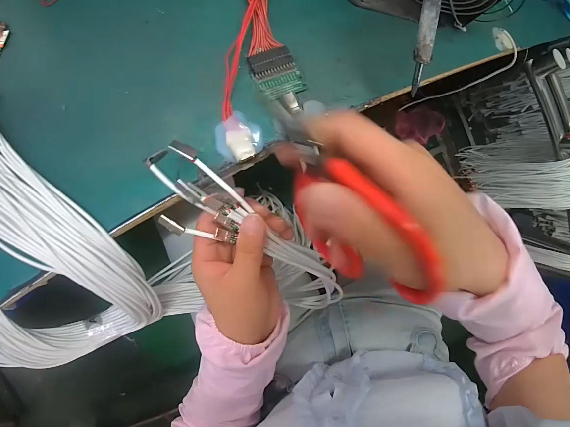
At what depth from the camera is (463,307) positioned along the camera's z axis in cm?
15.6

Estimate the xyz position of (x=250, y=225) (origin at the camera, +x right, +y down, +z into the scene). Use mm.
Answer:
(-24, 8, 211)

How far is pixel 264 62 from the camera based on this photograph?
0.215 metres

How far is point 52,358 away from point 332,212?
0.373 metres

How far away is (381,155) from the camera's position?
12.2 cm

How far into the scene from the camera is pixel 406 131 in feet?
3.188

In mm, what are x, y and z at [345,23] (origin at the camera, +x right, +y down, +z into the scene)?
(57, -166, 225)

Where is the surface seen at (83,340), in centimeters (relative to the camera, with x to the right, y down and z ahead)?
(-24.7, 15.6, 29.0)

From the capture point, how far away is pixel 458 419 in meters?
0.170

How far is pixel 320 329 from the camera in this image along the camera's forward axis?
354 mm

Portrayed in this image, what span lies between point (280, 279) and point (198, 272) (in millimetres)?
188

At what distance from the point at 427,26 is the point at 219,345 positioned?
11.01 inches

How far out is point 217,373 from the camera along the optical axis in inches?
9.46

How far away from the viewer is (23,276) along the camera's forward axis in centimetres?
20.2

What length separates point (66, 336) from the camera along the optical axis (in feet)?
0.914
